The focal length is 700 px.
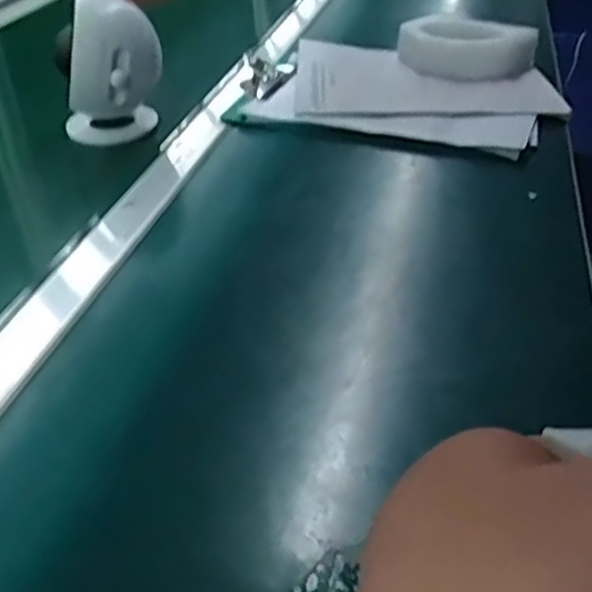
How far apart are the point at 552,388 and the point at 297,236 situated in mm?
243

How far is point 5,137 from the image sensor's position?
1215mm

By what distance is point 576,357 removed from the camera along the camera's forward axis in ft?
1.491

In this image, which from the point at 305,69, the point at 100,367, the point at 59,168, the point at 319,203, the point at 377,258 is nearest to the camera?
the point at 100,367

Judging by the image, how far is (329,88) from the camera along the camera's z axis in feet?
2.672

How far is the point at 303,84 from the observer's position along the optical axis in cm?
80.7

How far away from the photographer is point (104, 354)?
18.24 inches

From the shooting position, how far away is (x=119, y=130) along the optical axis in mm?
749

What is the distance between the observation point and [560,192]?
0.610 m

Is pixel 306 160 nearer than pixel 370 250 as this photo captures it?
No

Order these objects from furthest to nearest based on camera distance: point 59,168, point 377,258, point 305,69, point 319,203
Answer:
point 59,168 > point 305,69 > point 319,203 > point 377,258

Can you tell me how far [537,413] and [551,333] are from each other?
5.3cm

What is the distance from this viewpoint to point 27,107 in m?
1.209

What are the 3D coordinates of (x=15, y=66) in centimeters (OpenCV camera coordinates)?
(-46.1, -37.8, 117.0)

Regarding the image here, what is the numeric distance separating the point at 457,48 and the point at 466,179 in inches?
9.52

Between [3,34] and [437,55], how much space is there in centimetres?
71.5

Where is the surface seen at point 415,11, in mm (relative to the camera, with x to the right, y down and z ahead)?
(313, -748, 1844)

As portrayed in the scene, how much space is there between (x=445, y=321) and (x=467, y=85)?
0.401 meters

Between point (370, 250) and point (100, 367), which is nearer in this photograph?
point (100, 367)

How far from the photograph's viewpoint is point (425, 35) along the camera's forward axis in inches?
33.07

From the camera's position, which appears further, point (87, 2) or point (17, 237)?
point (17, 237)

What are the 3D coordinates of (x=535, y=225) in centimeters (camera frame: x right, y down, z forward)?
(19.6, -5.7, 57.0)

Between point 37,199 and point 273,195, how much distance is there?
778mm
